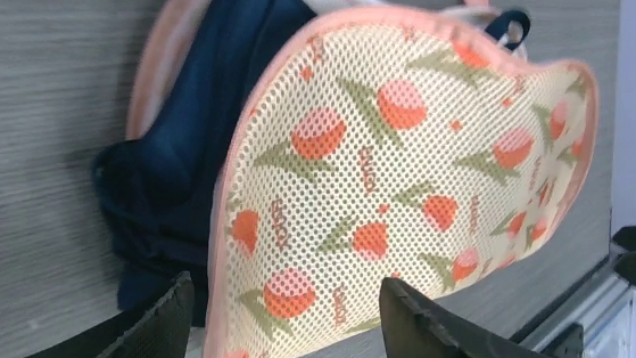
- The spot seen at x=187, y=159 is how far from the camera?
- about 158 mm
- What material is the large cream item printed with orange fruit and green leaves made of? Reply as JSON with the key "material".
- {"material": "mesh fabric"}
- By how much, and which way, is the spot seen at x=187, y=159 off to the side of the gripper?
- left 36 mm
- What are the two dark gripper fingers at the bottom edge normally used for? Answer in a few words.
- Grasping and picking things up
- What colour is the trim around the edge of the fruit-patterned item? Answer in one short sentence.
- The trim is pink.
